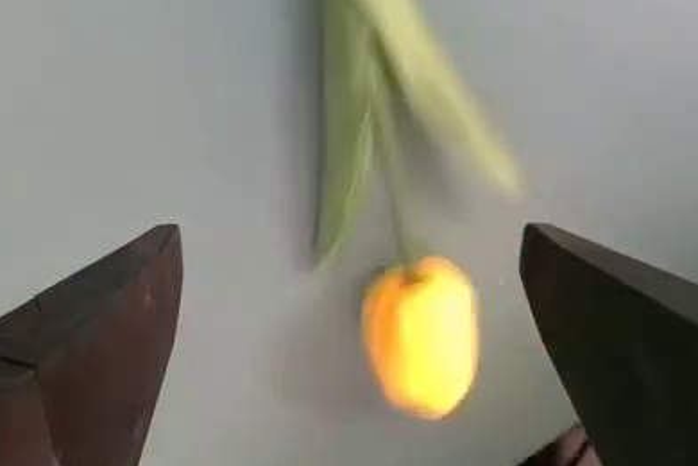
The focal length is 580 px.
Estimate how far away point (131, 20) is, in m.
0.155
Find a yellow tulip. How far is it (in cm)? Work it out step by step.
Position in the image: (419, 303)
Endpoints: (364, 337), (476, 337)
Span in pixels = 476 − 364 = 112 px
Physical span ≈ 3.4 cm
Distance = focal length × physical span / span in pixels = 580 × 3.4 / 112 = 17.6 cm
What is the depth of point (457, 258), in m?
0.185
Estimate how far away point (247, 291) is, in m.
0.182
